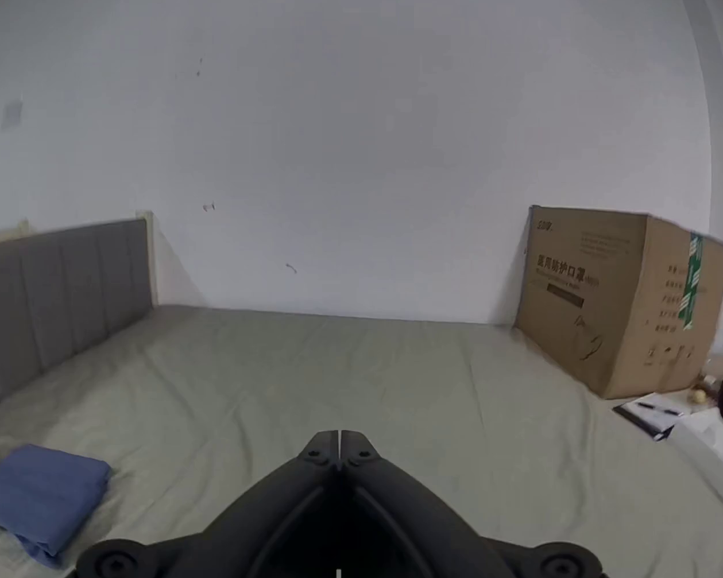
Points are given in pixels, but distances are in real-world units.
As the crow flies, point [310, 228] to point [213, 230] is three hundred seventy-eight millimetres.
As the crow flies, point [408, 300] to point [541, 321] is five hundred eleven millimetres.
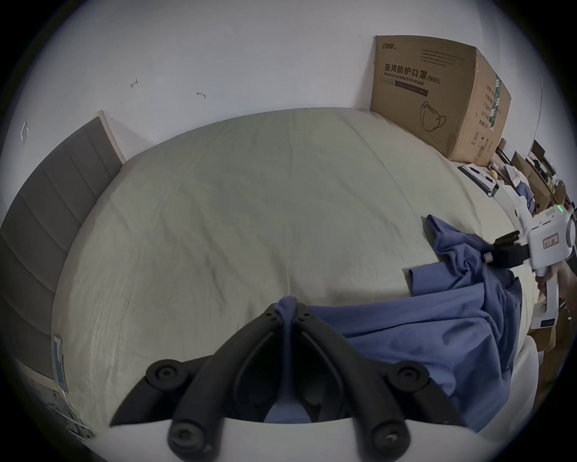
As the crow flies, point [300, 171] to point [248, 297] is two hundred fifty-eight millimetres.
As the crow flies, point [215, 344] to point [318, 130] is five hundred ninety-two millimetres.
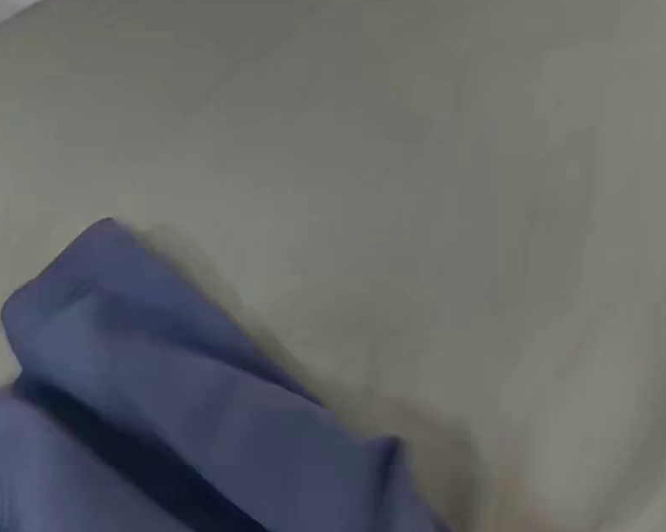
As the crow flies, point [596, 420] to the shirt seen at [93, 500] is one hundred thirty millimetres.
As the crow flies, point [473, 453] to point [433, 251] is sixty-four millimetres.
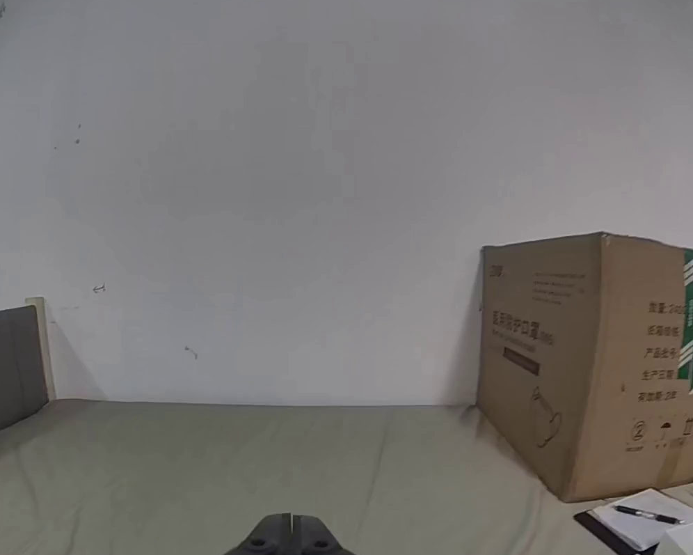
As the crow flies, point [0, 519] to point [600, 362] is one thousand one hundred five millimetres.
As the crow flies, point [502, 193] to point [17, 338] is one thousand six hundred thirty-one millimetres.
